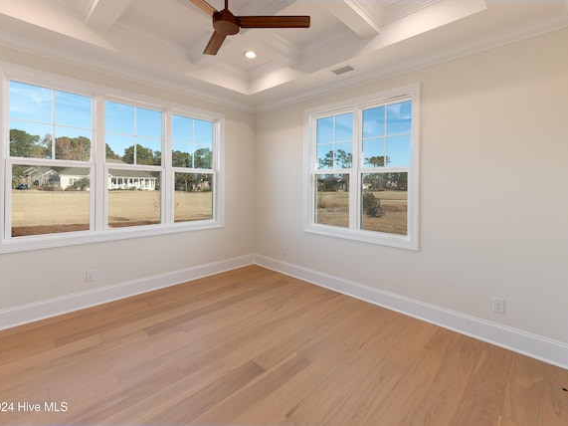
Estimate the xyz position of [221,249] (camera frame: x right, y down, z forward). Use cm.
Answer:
(-99, 58, 447)

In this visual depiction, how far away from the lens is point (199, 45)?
129 inches

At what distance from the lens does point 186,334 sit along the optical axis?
2.62 meters

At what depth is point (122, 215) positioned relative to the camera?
3561 mm

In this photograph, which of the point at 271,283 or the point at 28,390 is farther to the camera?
the point at 271,283

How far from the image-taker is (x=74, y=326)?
2761 mm

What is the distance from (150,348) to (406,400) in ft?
6.64

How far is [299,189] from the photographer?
13.7 feet

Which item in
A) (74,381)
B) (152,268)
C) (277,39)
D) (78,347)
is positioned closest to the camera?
(74,381)

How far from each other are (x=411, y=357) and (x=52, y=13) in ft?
14.1

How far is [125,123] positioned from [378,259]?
350 cm

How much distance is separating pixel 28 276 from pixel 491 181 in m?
4.50

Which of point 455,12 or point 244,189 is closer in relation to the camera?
point 455,12

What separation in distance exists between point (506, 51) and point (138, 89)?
389cm

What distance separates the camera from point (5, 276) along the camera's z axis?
9.05 feet

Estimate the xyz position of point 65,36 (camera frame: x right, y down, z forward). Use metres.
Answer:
(-2.00, -1.62, 2.64)

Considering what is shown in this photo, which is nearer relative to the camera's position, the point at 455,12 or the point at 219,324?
the point at 455,12

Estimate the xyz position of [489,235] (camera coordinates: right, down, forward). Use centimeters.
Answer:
(186, 20, 242)

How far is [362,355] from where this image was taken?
227 centimetres

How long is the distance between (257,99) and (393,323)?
360 cm

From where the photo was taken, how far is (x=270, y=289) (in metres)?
3.73

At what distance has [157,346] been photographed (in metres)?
2.43

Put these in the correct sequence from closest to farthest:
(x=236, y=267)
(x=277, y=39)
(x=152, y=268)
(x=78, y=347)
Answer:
(x=78, y=347)
(x=277, y=39)
(x=152, y=268)
(x=236, y=267)
